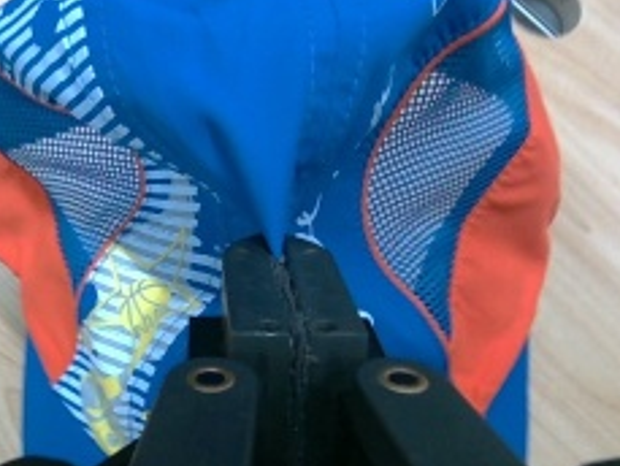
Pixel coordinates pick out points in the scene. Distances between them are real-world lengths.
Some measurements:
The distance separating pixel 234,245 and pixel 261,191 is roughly 13 mm.
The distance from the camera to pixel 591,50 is 389 mm.
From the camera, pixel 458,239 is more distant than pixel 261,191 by 49 mm.
